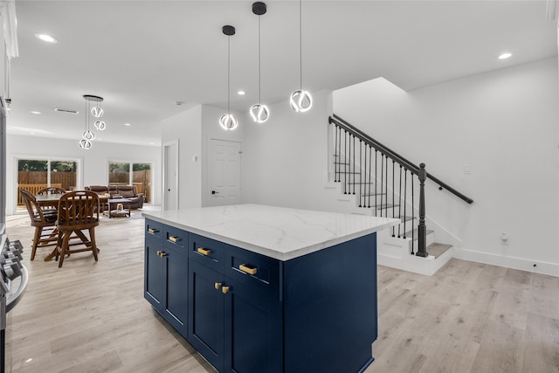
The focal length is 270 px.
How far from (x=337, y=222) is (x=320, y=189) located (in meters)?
2.67

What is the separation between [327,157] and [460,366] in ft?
10.4

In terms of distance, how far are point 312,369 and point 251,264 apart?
0.59 meters

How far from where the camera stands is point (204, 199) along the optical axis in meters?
5.29

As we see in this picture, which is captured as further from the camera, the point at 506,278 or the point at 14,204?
the point at 14,204

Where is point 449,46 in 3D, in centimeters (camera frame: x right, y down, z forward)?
(186, -153, 297)

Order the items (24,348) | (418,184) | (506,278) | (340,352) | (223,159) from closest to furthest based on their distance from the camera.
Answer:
1. (340,352)
2. (24,348)
3. (506,278)
4. (418,184)
5. (223,159)

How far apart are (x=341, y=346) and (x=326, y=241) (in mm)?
675

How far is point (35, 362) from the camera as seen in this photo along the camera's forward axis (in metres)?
1.76

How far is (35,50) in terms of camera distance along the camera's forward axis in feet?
9.95

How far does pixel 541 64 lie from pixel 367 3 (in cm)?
269

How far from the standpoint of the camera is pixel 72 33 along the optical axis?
270 centimetres

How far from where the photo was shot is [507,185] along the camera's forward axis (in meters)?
3.57

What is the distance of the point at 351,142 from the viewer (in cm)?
524

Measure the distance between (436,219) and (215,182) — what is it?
398cm

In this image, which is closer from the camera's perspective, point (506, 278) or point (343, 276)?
point (343, 276)

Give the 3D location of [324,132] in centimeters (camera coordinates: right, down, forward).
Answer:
(73, -88, 443)

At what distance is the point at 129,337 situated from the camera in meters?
2.04

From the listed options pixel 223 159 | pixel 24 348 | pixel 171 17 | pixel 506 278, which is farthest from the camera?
pixel 223 159

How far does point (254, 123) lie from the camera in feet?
18.7

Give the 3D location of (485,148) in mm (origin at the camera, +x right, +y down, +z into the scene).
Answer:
(2828, -516, 3730)

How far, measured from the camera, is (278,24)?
2.56 m

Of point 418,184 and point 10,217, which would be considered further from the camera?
point 10,217
